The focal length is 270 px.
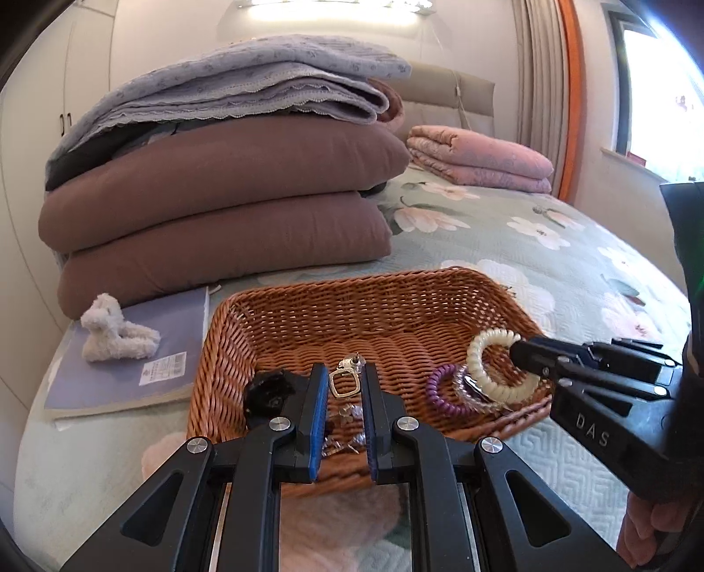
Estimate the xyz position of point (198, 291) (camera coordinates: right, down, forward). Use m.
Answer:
(-0.210, -0.013, 0.343)

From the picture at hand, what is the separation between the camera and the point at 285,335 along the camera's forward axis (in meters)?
0.27

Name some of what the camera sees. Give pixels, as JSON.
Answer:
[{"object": "square metal ring", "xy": [342, 384]}]

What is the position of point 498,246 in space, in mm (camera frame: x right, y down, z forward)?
(308, -111, 484)

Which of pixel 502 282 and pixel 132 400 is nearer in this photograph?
pixel 132 400

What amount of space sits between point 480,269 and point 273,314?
33.7 centimetres

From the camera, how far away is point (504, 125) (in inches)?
57.46

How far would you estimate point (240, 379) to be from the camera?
0.707ft

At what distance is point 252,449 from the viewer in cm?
6.1

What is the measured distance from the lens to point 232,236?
0.34 meters

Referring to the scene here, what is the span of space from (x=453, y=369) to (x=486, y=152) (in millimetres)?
1001

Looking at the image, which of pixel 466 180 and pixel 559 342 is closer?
pixel 559 342

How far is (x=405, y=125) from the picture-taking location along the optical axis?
1.23 metres

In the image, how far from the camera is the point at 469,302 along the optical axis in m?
0.28

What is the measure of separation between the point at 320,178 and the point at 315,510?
0.38 metres

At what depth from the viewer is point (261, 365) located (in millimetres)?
249

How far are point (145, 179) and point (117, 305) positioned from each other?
169 mm

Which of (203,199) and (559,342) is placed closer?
(559,342)
